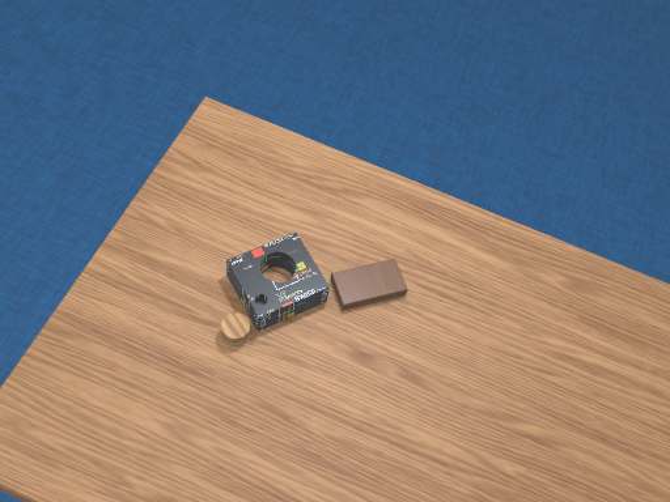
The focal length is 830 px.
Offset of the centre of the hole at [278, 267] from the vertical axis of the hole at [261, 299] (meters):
0.05
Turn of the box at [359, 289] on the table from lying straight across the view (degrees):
18
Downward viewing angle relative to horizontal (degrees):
58
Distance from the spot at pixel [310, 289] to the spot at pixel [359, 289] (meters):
0.07
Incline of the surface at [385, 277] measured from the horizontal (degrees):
0
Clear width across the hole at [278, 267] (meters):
0.04
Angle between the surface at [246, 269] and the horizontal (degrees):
0
